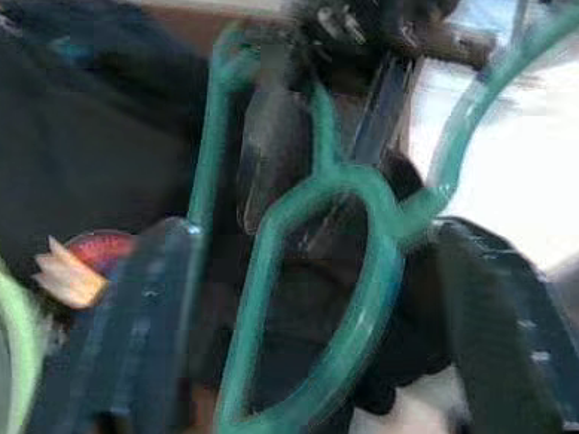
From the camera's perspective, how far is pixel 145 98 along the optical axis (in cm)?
40.0

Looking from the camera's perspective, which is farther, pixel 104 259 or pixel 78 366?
pixel 104 259

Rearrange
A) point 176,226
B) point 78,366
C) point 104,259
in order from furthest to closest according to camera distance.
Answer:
1. point 104,259
2. point 176,226
3. point 78,366

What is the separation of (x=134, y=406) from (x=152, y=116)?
335mm

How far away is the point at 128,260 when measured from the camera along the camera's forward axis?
0.300 ft

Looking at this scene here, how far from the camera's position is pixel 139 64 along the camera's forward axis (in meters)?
0.43

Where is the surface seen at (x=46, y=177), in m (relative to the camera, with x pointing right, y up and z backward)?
(-0.161, 0.026, -0.400)

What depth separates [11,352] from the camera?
0.37 m

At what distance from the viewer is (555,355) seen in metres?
0.08

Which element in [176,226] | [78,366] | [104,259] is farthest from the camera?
[104,259]

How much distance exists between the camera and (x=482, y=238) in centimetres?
11.2

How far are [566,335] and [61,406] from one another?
61 millimetres

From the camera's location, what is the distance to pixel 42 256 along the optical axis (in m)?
0.39

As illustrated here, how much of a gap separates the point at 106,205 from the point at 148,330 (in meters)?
0.32

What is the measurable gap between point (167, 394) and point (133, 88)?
0.36 m

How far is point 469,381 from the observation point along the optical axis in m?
0.09

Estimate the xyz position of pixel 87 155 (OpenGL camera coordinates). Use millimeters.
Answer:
(-132, 40, -392)

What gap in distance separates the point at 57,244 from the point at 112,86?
0.11 meters

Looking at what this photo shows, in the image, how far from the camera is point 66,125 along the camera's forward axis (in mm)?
404

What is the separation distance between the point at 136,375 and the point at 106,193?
325 millimetres

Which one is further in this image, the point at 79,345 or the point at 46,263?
the point at 46,263

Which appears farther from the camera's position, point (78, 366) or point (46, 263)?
point (46, 263)

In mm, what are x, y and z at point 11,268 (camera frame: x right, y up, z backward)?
(-179, -33, -392)
